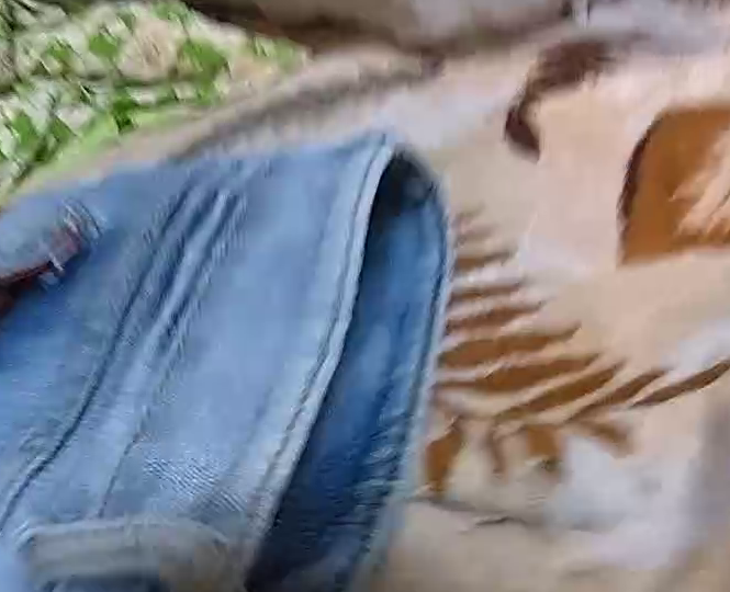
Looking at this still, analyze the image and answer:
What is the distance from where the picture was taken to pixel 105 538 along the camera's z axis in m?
0.12

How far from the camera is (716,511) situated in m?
0.14

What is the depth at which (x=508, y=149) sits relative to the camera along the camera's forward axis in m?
0.32

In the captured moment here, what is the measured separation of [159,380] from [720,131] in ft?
0.95

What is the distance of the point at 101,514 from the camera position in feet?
0.42

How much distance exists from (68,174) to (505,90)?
0.29 m

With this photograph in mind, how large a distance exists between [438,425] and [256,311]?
0.07m

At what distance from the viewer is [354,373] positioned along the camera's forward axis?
0.17 meters

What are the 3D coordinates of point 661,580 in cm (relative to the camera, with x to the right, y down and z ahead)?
(7.5, 6.1, 14.2)

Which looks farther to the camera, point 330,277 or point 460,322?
point 460,322

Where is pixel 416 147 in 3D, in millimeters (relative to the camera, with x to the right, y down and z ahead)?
(28, -75, 336)

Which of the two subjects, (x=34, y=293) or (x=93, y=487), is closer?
(x=93, y=487)

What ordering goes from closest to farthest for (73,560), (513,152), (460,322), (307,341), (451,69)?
(73,560), (307,341), (460,322), (513,152), (451,69)

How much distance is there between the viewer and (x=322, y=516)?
0.487ft

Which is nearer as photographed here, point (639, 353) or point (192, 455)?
point (192, 455)

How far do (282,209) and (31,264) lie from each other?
79 millimetres

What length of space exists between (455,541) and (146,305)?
0.10 m

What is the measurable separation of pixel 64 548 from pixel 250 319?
0.07 meters

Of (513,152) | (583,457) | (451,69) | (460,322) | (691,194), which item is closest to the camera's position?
(583,457)

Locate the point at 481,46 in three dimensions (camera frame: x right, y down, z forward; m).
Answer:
(0.078, -0.157, 0.400)

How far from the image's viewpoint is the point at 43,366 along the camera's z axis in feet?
0.55

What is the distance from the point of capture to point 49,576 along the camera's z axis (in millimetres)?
119

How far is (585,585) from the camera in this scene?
0.15 m
